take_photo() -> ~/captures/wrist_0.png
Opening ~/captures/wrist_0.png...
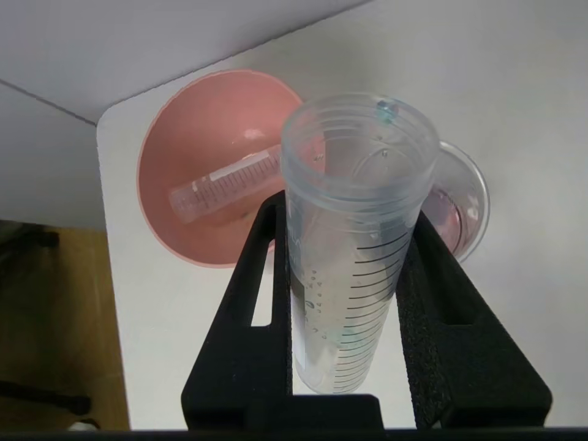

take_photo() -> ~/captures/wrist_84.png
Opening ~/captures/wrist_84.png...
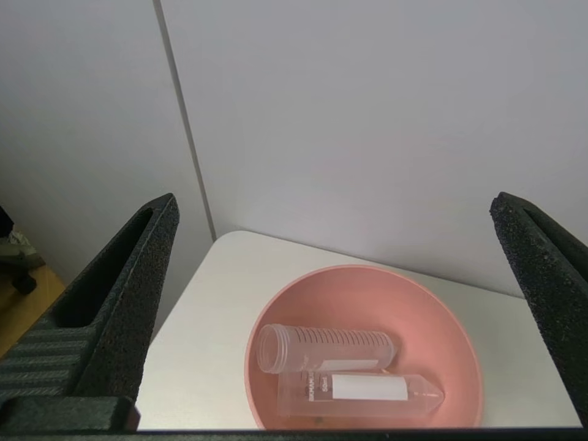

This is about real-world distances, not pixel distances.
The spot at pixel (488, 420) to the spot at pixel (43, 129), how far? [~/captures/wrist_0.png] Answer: 503 mm.
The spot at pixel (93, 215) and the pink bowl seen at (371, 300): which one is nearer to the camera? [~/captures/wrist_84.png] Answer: The pink bowl seen at (371, 300).
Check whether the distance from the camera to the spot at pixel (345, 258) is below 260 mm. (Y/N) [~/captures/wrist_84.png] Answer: N.
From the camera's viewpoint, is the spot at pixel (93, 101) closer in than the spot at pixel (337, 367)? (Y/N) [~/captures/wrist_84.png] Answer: N.
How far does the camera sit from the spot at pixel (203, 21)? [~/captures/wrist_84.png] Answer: 267 mm.
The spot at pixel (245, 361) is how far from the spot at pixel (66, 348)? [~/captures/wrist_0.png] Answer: 1476 mm.
